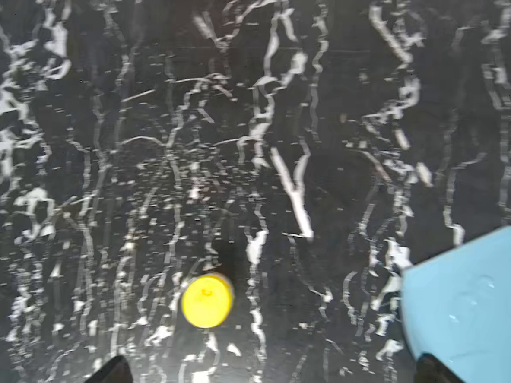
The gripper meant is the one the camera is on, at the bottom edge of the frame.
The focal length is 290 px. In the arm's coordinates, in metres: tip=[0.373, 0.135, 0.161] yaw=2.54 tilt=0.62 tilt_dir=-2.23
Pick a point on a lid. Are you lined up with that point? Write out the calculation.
Lid: at (208, 299)
Spot straight below the gripper: (269, 300)
Error right in the picture ≈ -0.043 m
Error up in the picture ≈ 0.007 m
Picture right, in the arm's axes = (cos(yaw), sin(yaw)) = (cos(2.54), sin(2.54)) = (-0.824, 0.566)
Picture up, in the arm's axes = (-sin(yaw), cos(yaw)) = (-0.566, -0.824)
Move = error right · picture right + error up · picture up = -0.043 · (-0.824, 0.566) + 0.007 · (-0.566, -0.824) = (0.031, -0.030) m
Target = tip + move = (0.373, 0.135) + (0.031, -0.030) = (0.404, 0.105) m
Distance to move = √(0.031² + (-0.030)²) = 0.043 m
Lined up (within 0.02 m)? 0.043 ≥ 0.02, so no
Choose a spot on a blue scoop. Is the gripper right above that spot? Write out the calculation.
Blue scoop: at (500, 309)
Spot straight below the gripper: (269, 300)
Error right in the picture ≈ 0.190 m
Error up in the picture ≈ -0.005 m
Picture right, in the arm's axes = (cos(yaw), sin(yaw)) = (cos(2.54), sin(2.54)) = (-0.824, 0.566)
Picture up, in the arm's axes = (-sin(yaw), cos(yaw)) = (-0.566, -0.824)
Move = error right · picture right + error up · picture up = 0.190 · (-0.824, 0.566) + (-0.005) · (-0.566, -0.824) = (-0.154, 0.112) m
Target = tip + move = (0.373, 0.135) + (-0.154, 0.112) = (0.219, 0.247) m
Distance to move = √((-0.154)² + 0.112²) = 0.190 m
Lined up (within 0.02 m)? 0.190 ≥ 0.02, so no
